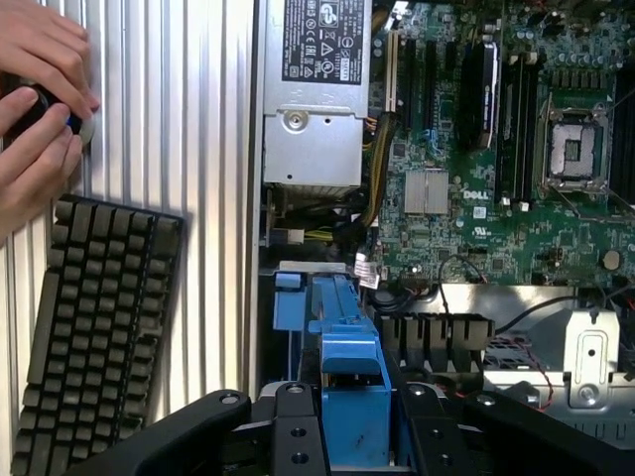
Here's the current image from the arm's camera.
How far is pixel 556,53 from me, looking through this camera?
[a] 40.1 cm
[b] 58.4 cm
-> a
Find the distance between pixel 538,54 and pixel 505,66.
[a] 4.6 cm
[b] 2.2 cm
[c] 1.0 cm
-> a
the depth at pixel 585,184?
[a] 13.0 cm
[b] 40.7 cm
[c] 7.3 cm
[d] 23.0 cm
-> b
For this photo, is pixel 333,267 or pixel 505,66 closer to the camera?
[a] pixel 505,66
[b] pixel 333,267
-> b
i need the depth for pixel 210,214
[a] 42.0 cm
[b] 66.8 cm
-> a
Need depth of pixel 528,135 from the camera.
[a] 39.8 cm
[b] 10.4 cm
[c] 20.4 cm
[d] 77.8 cm
-> a
